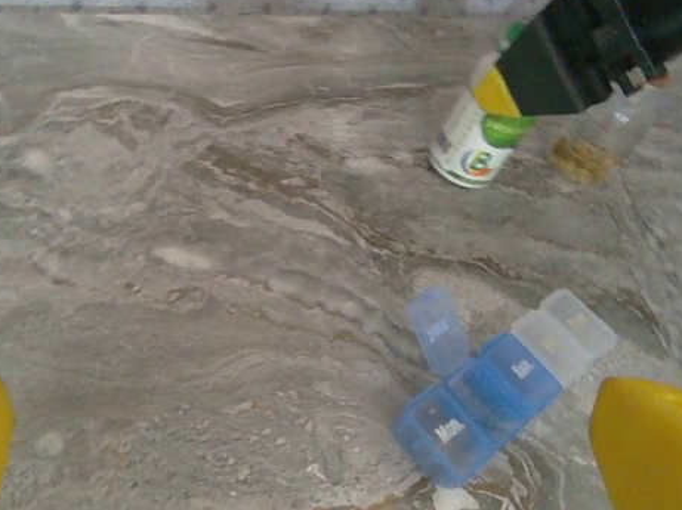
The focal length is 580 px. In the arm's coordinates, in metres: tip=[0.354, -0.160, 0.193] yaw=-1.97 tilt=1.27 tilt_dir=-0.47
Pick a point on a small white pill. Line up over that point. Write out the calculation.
Small white pill: pixel (453, 503)
Going straight down, the gripper lands: below the picture
Gap right in the picture ≈ 0.111 m
Gap up in the picture ≈ 0.051 m
Picture right, in the arm's axes = (cos(yaw), sin(yaw)) = (cos(-1.97), sin(-1.97)) = (-0.389, -0.921)
Picture up, in the arm's axes = (-sin(yaw), cos(yaw)) = (0.921, -0.389)
Move = gap right · picture right + gap up · picture up = 0.111 · (-0.389, -0.921) + 0.051 · (0.921, -0.389) = (0.004, -0.122) m
Target = tip + move = (0.354, -0.160) + (0.004, -0.122) = (0.358, -0.282) m
Distance to move = √(0.004² + (-0.122)²) = 0.122 m
Already lined up (within 0.02 m)? 0.122 ≥ 0.02, so no
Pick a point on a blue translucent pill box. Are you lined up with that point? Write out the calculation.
Blue translucent pill box: pixel (500, 392)
Going straight down, the gripper lands: below the picture
Gap right in the picture ≈ 0.137 m
Gap up in the picture ≈ 0.098 m
Picture right, in the arm's axes = (cos(yaw), sin(yaw)) = (cos(-1.97), sin(-1.97)) = (-0.389, -0.921)
Picture up, in the arm's axes = (-sin(yaw), cos(yaw)) = (0.921, -0.389)
Move = gap right · picture right + gap up · picture up = 0.137 · (-0.389, -0.921) + 0.098 · (0.921, -0.389) = (0.037, -0.164) m
Target = tip + move = (0.354, -0.160) + (0.037, -0.164) = (0.391, -0.324) m
Distance to move = √(0.037² + (-0.164)²) = 0.168 m
Lined up (within 0.02 m)? 0.168 ≥ 0.02, so no
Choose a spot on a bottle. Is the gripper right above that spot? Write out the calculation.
Bottle: pixel (474, 144)
Going straight down, the gripper lands: below the picture
Gap right in the picture ≈ 0.152 m
Gap up in the picture ≈ 0.269 m
Picture right, in the arm's axes = (cos(yaw), sin(yaw)) = (cos(-1.97), sin(-1.97)) = (-0.389, -0.921)
Picture up, in the arm's axes = (-sin(yaw), cos(yaw)) = (0.921, -0.389)
Move = gap right · picture right + gap up · picture up = 0.152 · (-0.389, -0.921) + 0.269 · (0.921, -0.389) = (0.189, -0.245) m
Target = tip + move = (0.354, -0.160) + (0.189, -0.245) = (0.543, -0.405) m
Distance to move = √(0.189² + (-0.245)²) = 0.309 m
Lined up (within 0.02 m)? 0.309 ≥ 0.02, so no
